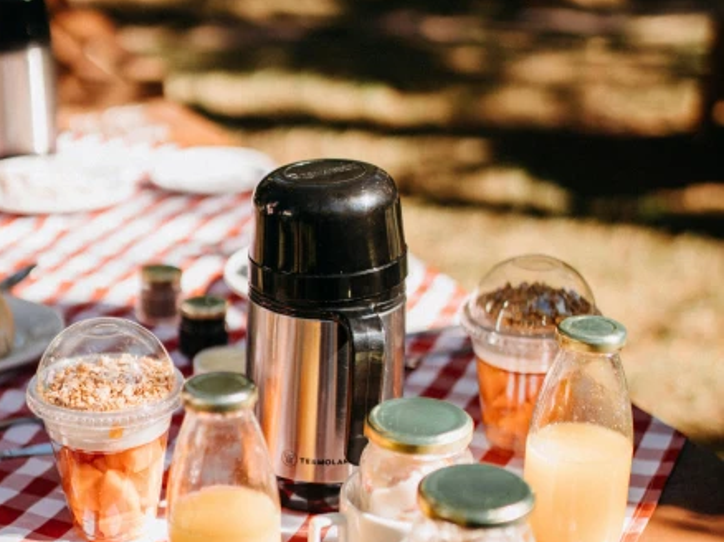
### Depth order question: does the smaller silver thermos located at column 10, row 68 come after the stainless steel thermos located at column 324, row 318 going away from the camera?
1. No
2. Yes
2. Yes

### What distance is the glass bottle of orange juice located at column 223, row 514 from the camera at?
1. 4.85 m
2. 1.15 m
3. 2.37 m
2. 1.15 m

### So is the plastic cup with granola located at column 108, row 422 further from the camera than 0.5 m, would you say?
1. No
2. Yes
2. Yes

